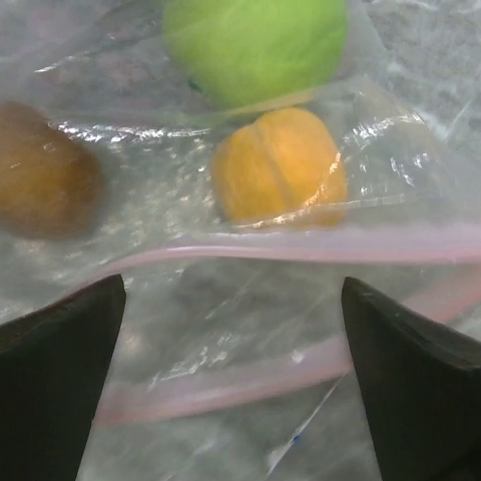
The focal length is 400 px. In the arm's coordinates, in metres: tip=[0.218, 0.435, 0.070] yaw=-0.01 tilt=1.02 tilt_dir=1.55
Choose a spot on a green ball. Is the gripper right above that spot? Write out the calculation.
Green ball: pixel (250, 52)
Going straight down, the gripper lands at: (233, 290)
Error right in the picture ≈ 0.007 m
Error up in the picture ≈ 0.097 m
Picture right, in the arm's axes = (cos(yaw), sin(yaw)) = (cos(-0.01), sin(-0.01)) = (1.000, -0.010)
Picture up, in the arm's axes = (-sin(yaw), cos(yaw)) = (0.010, 1.000)
Move = error right × picture right + error up × picture up = 0.007 × (1.000, -0.010) + 0.097 × (0.010, 1.000) = (0.008, 0.097) m
Goal = tip + move = (0.218, 0.435) + (0.008, 0.097) = (0.226, 0.532) m
Length of the move = √(0.008² + 0.097²) = 0.097 m
Lined up (within 0.02 m)? 0.097 ≥ 0.02, so no
